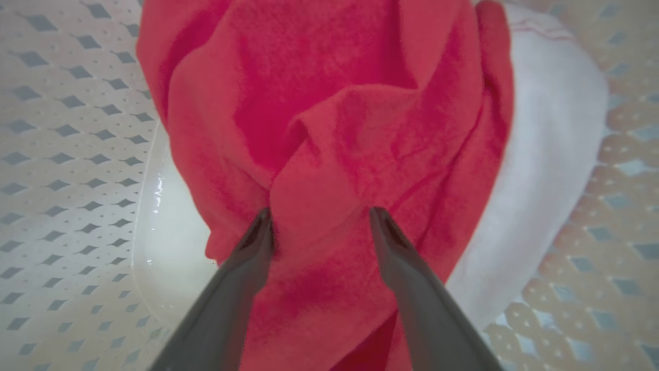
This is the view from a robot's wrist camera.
Estimate how far the basket @ (x=155, y=216) lies from the surface at (x=147, y=169) in the physical scene. Report lengths in m.

0.040

From where this photo was taken, how far away is the basket @ (x=155, y=216)? Report lengths in m.

0.175

Kindly provide the distance between the surface at (x=81, y=311) and the surface at (x=96, y=233). Report lengths in m.

0.049

